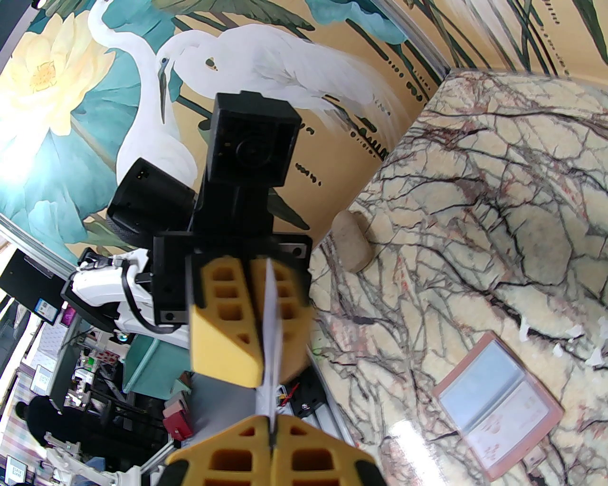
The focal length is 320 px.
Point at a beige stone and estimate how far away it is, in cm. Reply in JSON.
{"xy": [352, 242], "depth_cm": 57.0}
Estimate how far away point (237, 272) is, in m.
0.153
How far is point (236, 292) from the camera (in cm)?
14.5
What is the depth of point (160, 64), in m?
0.561
